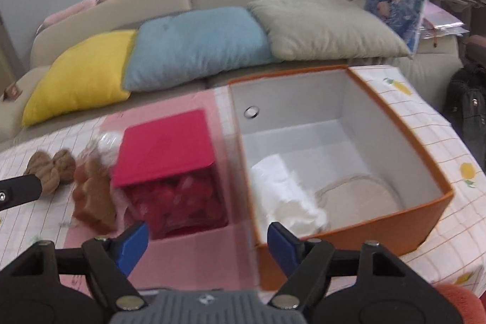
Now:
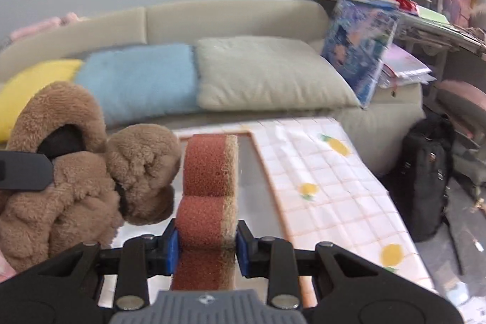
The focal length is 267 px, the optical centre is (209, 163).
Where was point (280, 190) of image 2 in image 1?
hidden
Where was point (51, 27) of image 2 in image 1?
[86, 7]
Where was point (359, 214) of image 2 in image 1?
[435, 138]
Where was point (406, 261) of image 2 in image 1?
[478, 176]
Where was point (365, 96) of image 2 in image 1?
[412, 47]
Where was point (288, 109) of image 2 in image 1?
[350, 58]
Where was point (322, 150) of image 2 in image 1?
[390, 90]
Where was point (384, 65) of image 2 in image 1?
[424, 19]
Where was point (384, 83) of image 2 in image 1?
[426, 35]
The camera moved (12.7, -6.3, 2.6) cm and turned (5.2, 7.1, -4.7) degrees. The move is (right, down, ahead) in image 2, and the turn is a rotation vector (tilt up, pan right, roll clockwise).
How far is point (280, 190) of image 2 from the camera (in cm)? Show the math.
In image 1: hidden, so can't triangulate
Depth by eye ≈ 45.0 cm
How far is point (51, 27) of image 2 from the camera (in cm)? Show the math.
In image 1: (86, 7)
Lens distortion: too large to triangulate
Depth by eye ≈ 116.1 cm
